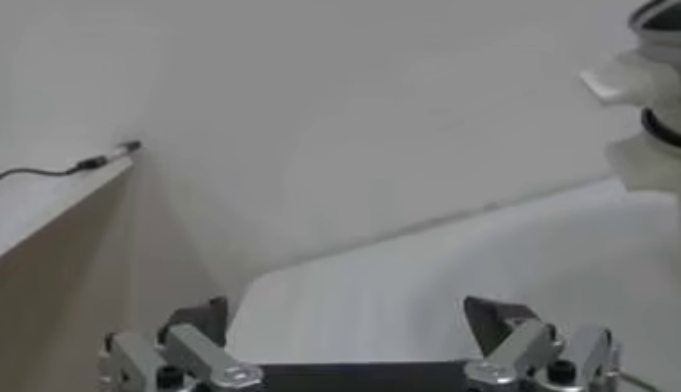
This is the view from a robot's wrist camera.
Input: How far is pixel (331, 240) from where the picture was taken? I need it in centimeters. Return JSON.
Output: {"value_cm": 78.5}
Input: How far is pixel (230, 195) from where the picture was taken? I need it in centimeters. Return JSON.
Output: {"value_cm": 77.8}
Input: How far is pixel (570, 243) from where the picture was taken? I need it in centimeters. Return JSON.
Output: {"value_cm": 61.3}
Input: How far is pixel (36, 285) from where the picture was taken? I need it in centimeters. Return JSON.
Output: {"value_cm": 84.8}
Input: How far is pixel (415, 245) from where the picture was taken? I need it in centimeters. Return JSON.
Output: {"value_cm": 72.1}
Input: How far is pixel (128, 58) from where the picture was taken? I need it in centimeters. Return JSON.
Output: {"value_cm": 73.3}
